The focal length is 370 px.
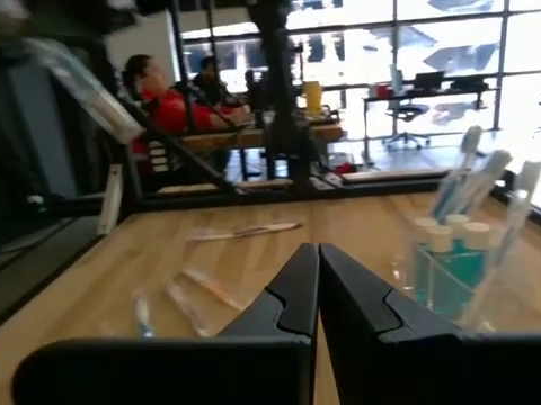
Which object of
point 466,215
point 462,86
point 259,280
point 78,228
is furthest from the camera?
point 462,86

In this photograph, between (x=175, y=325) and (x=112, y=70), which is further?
(x=112, y=70)

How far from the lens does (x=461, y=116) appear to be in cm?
394.1

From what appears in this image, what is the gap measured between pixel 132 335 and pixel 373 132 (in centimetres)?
408.9

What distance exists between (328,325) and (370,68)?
4.533 metres

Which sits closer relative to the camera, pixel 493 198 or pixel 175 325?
pixel 175 325

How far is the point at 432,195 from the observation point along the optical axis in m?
0.719

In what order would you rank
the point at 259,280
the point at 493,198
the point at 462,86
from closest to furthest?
1. the point at 259,280
2. the point at 493,198
3. the point at 462,86

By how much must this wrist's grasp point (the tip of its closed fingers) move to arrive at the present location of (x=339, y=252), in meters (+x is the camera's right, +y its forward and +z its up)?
(0.003, -0.011, 0.004)

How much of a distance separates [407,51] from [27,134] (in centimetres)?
382.6

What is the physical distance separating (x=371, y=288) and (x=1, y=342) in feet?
1.560

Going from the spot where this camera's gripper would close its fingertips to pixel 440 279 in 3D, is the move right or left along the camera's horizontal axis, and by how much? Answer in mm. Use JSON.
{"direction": "right", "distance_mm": 151}

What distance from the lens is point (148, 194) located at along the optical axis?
2.724 ft

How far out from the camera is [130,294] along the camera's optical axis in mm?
480

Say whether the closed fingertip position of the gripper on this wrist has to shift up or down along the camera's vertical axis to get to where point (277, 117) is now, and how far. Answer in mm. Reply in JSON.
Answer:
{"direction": "up", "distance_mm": 180}

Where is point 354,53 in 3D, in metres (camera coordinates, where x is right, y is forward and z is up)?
(0.971, 4.170, 1.721)

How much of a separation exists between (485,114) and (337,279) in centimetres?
459.1

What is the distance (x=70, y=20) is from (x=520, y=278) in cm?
52.2

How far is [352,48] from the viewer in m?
4.160

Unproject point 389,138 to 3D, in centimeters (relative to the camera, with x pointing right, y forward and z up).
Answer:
(136.0, 412.7, 72.7)

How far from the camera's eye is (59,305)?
46.7 cm

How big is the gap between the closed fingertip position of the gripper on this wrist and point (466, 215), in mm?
329

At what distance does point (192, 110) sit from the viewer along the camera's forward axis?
1.843 metres

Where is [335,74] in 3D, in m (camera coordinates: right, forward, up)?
(0.761, 4.248, 1.495)

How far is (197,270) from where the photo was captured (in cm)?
52.1

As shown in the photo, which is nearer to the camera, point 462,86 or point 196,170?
point 196,170

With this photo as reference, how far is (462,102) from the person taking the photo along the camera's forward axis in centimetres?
390.3
